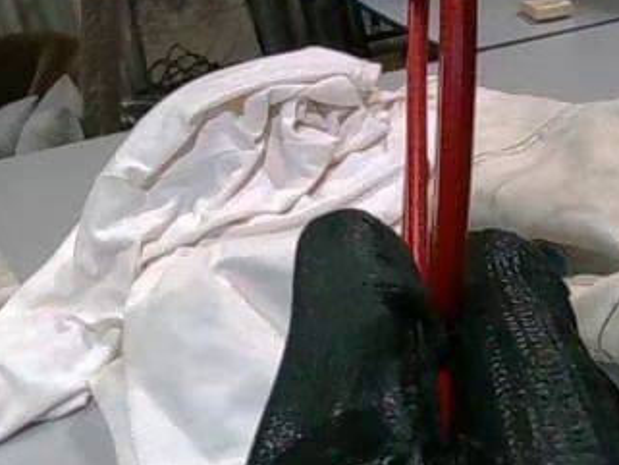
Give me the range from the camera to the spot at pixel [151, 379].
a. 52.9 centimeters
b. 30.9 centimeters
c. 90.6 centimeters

b.

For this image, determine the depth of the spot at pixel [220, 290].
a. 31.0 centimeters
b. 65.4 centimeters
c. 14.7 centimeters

a.

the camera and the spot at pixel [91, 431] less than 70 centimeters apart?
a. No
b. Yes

b.

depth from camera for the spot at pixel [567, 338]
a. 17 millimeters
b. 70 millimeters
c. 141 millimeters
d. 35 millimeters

b.

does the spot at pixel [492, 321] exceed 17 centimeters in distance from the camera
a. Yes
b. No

b.

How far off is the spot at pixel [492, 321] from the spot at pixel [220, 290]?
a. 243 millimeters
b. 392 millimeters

a.

